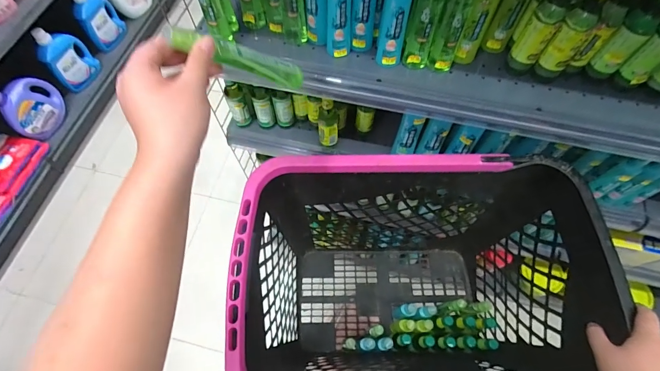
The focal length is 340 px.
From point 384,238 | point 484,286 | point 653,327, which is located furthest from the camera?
point 384,238

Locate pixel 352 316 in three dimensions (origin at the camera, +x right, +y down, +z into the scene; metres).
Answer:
(0.057, 0.341, 0.879)

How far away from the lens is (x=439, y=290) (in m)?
0.905

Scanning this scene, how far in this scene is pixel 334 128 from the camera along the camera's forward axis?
67.7 cm

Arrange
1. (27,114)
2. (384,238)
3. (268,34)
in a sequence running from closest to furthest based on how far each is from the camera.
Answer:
(268,34) → (384,238) → (27,114)

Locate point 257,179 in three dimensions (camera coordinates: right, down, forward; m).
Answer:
(-0.120, -0.010, 0.553)

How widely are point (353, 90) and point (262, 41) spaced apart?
17.6cm

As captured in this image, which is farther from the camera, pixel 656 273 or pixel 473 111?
pixel 656 273

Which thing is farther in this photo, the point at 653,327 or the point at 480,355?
the point at 480,355

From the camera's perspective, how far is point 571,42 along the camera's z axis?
44.5cm

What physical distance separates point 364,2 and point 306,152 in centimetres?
37.3

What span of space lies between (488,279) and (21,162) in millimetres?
1802

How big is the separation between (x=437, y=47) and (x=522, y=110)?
157mm

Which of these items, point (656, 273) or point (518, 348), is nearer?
point (518, 348)

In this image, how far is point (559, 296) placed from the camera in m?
0.585

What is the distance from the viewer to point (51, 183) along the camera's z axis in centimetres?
152.7

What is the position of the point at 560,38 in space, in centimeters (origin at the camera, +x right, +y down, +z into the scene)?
(30.9, -19.7, 45.3)

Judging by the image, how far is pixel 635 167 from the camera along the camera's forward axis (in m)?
0.570

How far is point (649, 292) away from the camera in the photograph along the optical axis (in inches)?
42.99

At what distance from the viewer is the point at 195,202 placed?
1.501 metres

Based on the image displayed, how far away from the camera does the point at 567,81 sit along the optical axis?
514mm

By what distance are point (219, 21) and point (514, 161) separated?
1.717 ft

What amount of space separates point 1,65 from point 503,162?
5.864 feet
